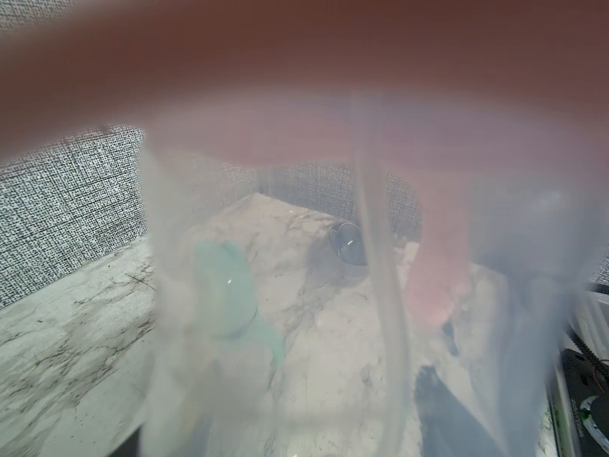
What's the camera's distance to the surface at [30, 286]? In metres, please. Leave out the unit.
0.408
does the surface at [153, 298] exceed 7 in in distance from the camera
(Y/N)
Y.
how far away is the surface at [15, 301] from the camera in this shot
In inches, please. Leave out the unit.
14.9
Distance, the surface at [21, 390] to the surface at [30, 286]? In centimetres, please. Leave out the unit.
18.7
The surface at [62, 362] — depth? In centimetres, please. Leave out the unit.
31.2
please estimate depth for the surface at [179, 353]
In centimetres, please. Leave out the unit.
32.1
